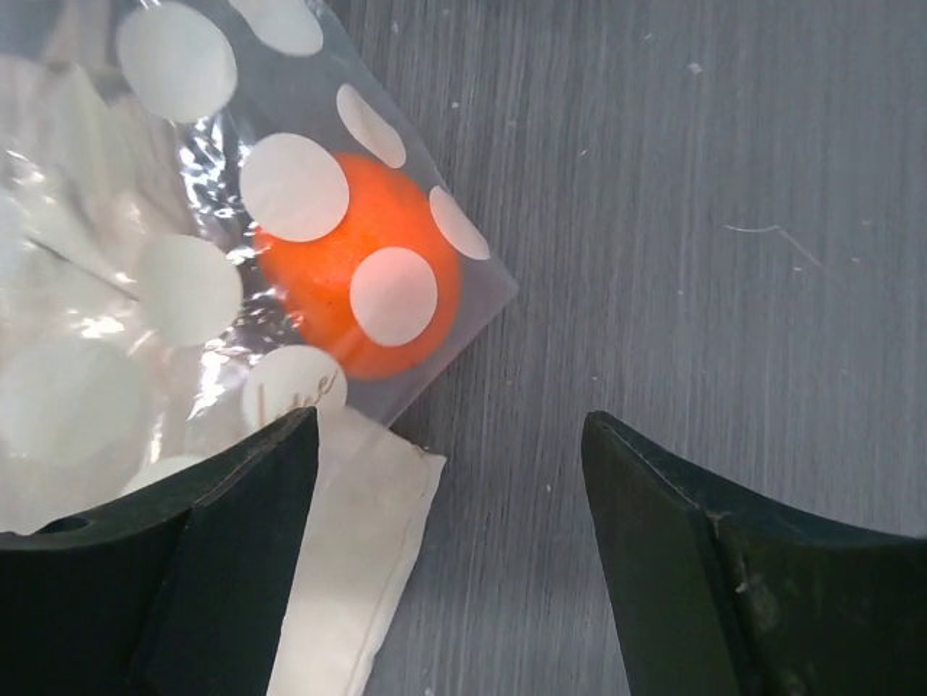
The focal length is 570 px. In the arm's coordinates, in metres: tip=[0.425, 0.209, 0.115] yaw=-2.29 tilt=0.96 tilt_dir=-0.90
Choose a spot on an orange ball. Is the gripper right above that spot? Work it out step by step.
Orange ball: pixel (313, 271)
Spot straight below the gripper: (396, 410)
Offset right in the image ≈ -0.034 m
Offset up in the image ≈ 0.042 m
Image right, in the arm's axes = (cos(yaw), sin(yaw)) = (cos(-2.29), sin(-2.29)) = (-0.659, -0.752)
Image up, in the arm's axes = (-sin(yaw), cos(yaw)) = (0.752, -0.659)
Move = offset right × image right + offset up × image up = -0.034 × (-0.659, -0.752) + 0.042 × (0.752, -0.659) = (0.054, -0.002) m
Target = tip + move = (0.425, 0.209) + (0.054, -0.002) = (0.479, 0.207) m
Length of the move = √(0.054² + (-0.002)²) = 0.054 m
Lined up (within 0.02 m)? 0.054 ≥ 0.02, so no
